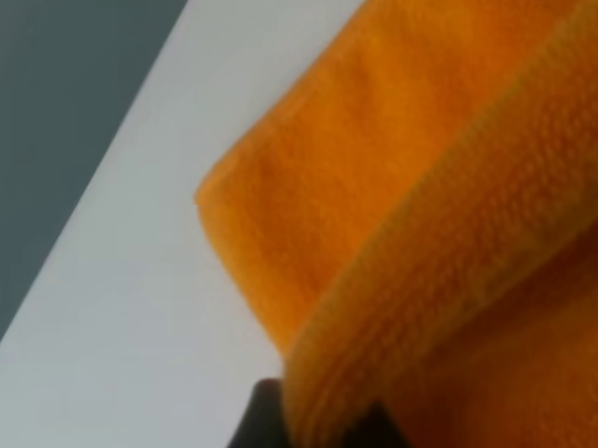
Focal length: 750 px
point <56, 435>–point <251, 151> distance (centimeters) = 14.0
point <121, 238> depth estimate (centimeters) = 27.9
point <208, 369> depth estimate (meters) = 0.255
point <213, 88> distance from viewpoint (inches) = 10.3
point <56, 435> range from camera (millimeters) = 288
